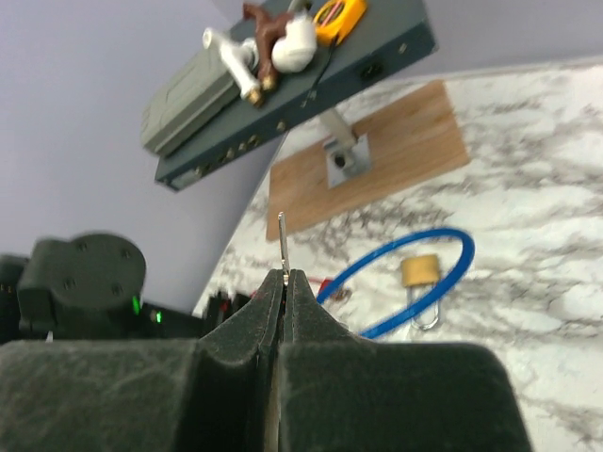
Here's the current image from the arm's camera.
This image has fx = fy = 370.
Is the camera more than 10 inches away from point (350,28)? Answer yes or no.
yes
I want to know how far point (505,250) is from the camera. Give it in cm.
52.0 centimeters
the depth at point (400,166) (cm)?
69.0 centimeters
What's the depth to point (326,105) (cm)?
45.4 centimeters
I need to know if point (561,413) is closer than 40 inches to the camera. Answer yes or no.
yes
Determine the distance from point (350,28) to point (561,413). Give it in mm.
497 millimeters
